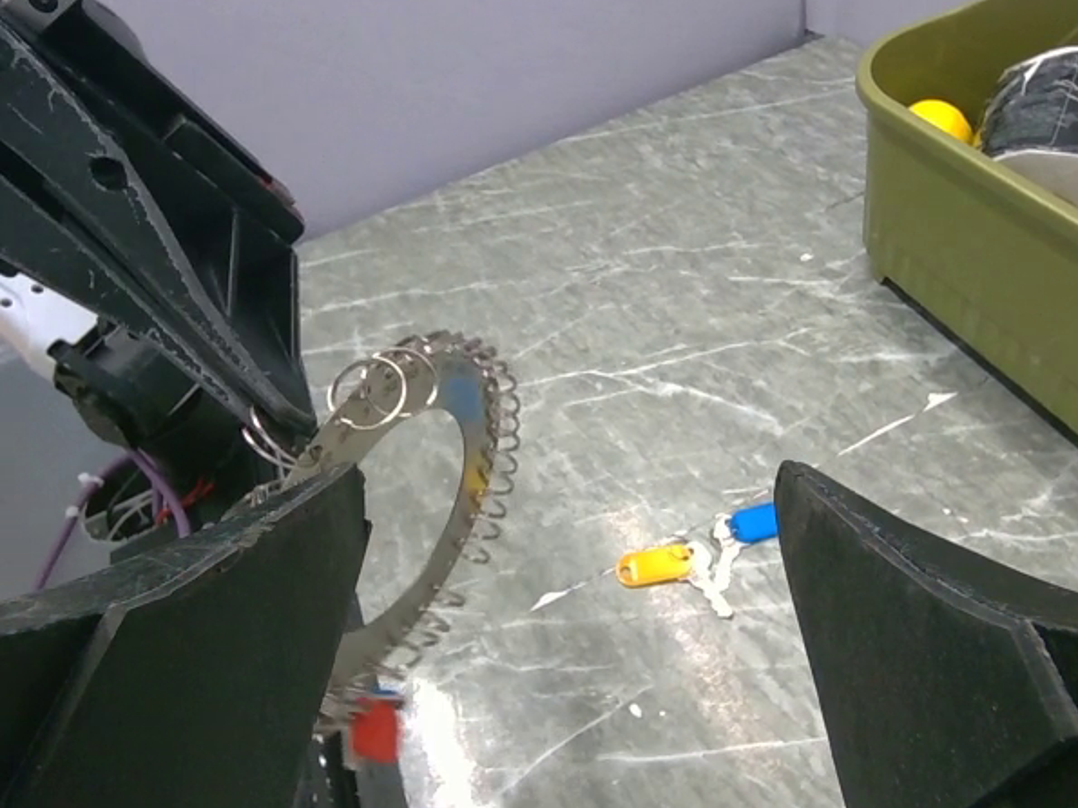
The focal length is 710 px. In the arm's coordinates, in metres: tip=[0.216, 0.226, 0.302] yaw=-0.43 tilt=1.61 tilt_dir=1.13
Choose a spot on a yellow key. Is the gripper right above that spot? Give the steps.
Yellow key: at (665, 564)
Going straight down, the gripper lands at: (679, 805)
Gap right in the image ≈ 0.002 m
Gap up in the image ≈ 0.133 m
Image right, in the arm's axes = (cos(yaw), sin(yaw)) = (cos(-0.43), sin(-0.43)) = (0.909, -0.417)
Image up, in the arm's axes = (-sin(yaw), cos(yaw)) = (0.417, 0.909)
Move = gap right * image right + gap up * image up = 0.002 * (0.909, -0.417) + 0.133 * (0.417, 0.909) = (0.057, 0.120) m
Goal = tip + move = (0.216, 0.226) + (0.057, 0.120) = (0.273, 0.346) m
Distance to move = sqrt(0.057^2 + 0.120^2) = 0.133 m
Lined up (within 0.02 m)? 0.133 >= 0.02, so no
